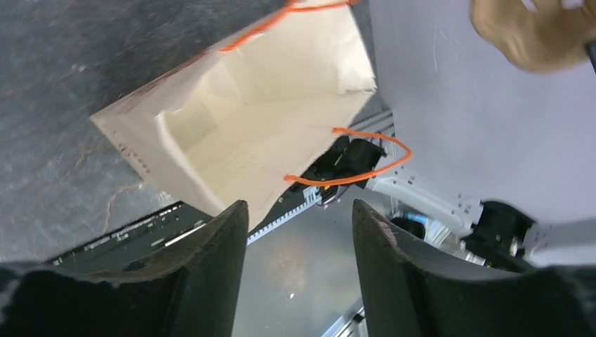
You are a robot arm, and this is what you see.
<question>What is the lateral distance, with direction, from the gripper tips to the bag @ (267, 133)?</question>
<answer>left 40 mm</answer>
<question>Along the tool's pointing axis, how far past the tip is the bag @ (267, 133)?</question>
<answer>roughly 190 mm</answer>
